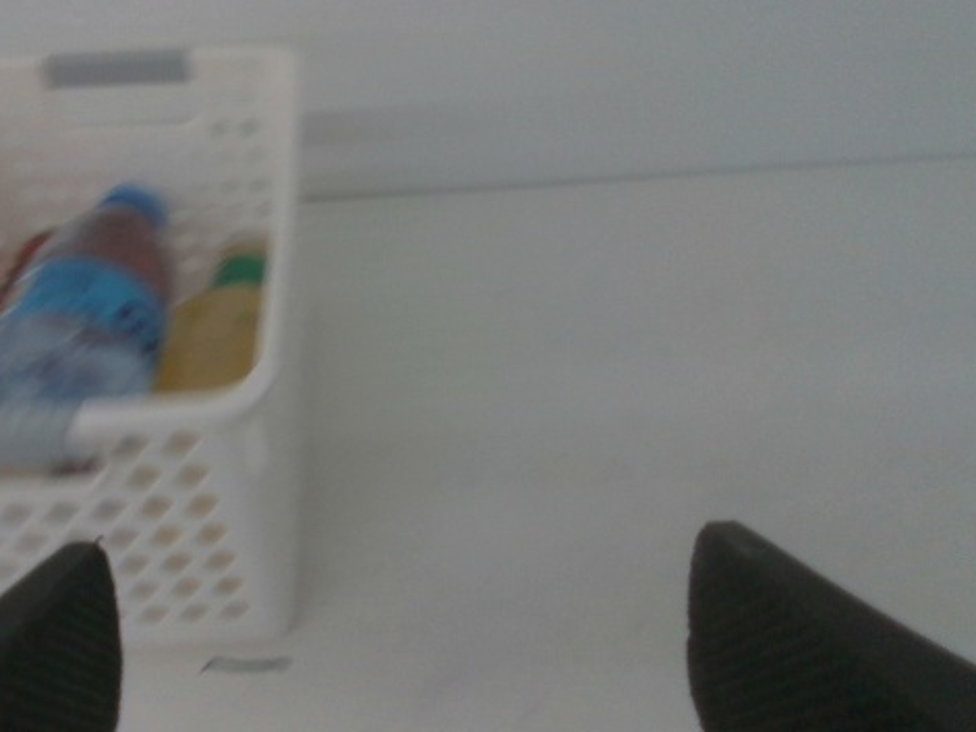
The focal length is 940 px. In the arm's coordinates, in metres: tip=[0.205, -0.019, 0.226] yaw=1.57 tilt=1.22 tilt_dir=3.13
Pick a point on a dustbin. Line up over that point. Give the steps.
Dustbin: pixel (210, 502)
Where the gripper would land: below the picture
Gap right in the picture: about -0.056 m
Gap up in the picture: about 0.130 m
Picture right, in the arm's axes = (cos(yaw), sin(yaw)) = (cos(1.57), sin(1.57)) = (0.001, 1.000)
Picture up, in the arm's axes = (-sin(yaw), cos(yaw)) = (-1.000, 0.001)
Move = gap right * picture right + gap up * picture up = -0.056 * (0.001, 1.000) + 0.130 * (-1.000, 0.001) = (-0.130, -0.056) m
New position = tip + move = (0.205, -0.019) + (-0.130, -0.056) = (0.075, -0.075) m
Length of the move = sqrt((-0.130)^2 + (-0.056)^2) = 0.142 m
Already lined up (within 0.02 m)? 0.142 >= 0.02, so no
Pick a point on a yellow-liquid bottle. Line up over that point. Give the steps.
Yellow-liquid bottle: pixel (210, 341)
Where the gripper would land: below the picture
Gap right in the picture: about -0.073 m
Gap up in the picture: about 0.250 m
Picture right, in the arm's axes = (cos(yaw), sin(yaw)) = (cos(1.57), sin(1.57)) = (0.001, 1.000)
Picture up, in the arm's axes = (-sin(yaw), cos(yaw)) = (-1.000, 0.001)
Move = gap right * picture right + gap up * picture up = -0.073 * (0.001, 1.000) + 0.250 * (-1.000, 0.001) = (-0.250, -0.073) m
New position = tip + move = (0.205, -0.019) + (-0.250, -0.073) = (-0.045, -0.092) m
Length of the move = sqrt((-0.250)^2 + (-0.073)^2) = 0.260 m
Already lined up (within 0.02 m)? 0.260 >= 0.02, so no
